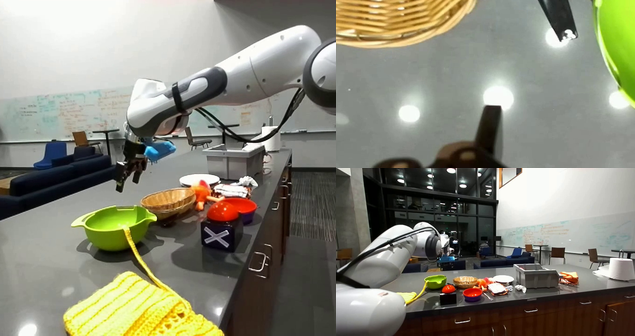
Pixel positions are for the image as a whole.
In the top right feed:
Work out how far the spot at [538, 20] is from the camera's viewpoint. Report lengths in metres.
Approx. 0.309 metres.
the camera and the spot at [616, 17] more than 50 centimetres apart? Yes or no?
No.
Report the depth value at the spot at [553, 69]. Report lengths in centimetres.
Approx. 34.4 centimetres.
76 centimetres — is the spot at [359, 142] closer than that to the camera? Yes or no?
Yes.
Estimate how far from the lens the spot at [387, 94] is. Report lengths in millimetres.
Approx. 397 millimetres.
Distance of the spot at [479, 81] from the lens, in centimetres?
Approx. 36.6 centimetres.
